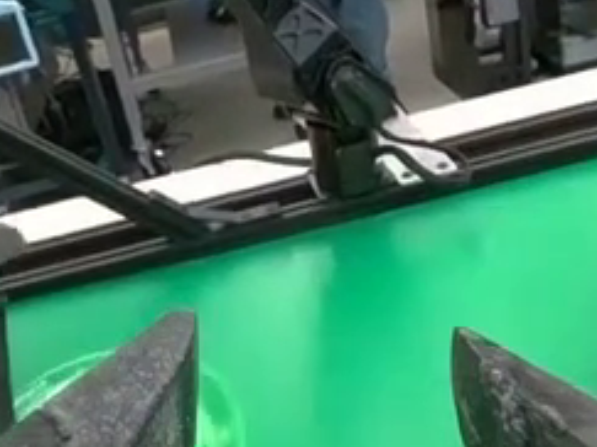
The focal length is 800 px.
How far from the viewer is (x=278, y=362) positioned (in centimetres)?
49.2

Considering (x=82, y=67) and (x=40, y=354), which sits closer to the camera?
(x=40, y=354)

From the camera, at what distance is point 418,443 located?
41.8 cm

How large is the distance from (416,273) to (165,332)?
462 millimetres

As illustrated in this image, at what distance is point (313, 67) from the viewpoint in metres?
0.583

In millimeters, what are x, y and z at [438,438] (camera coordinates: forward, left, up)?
(417, -70, -110)

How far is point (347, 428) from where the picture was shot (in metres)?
0.434

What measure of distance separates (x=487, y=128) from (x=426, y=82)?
2.366 metres

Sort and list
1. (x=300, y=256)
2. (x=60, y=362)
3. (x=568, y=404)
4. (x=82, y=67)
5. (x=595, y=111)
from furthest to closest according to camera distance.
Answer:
(x=82, y=67)
(x=595, y=111)
(x=300, y=256)
(x=60, y=362)
(x=568, y=404)

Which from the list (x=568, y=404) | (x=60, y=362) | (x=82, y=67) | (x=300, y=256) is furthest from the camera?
(x=82, y=67)

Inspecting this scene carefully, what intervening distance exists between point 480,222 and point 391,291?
99 mm

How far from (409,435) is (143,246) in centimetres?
28.4

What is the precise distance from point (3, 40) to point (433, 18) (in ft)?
5.117

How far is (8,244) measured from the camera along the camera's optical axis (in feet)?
1.308

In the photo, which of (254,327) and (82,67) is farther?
(82,67)

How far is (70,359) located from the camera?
52.6 centimetres

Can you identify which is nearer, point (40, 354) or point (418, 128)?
point (40, 354)

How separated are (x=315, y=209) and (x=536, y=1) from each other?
2368 millimetres

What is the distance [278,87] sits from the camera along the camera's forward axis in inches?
23.42

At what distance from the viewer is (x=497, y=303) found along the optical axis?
0.506m

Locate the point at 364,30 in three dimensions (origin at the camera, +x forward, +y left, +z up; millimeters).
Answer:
(2656, -214, 643)

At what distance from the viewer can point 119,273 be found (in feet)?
2.008

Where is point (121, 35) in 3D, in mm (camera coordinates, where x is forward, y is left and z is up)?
(2525, 577, 609)
